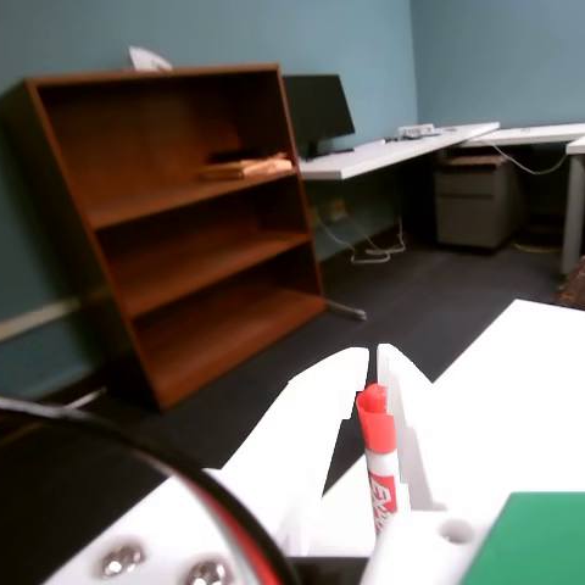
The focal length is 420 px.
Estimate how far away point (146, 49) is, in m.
1.474
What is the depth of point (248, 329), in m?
1.586
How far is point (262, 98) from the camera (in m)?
1.578
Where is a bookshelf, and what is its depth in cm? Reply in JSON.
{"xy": [184, 219], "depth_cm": 159.7}
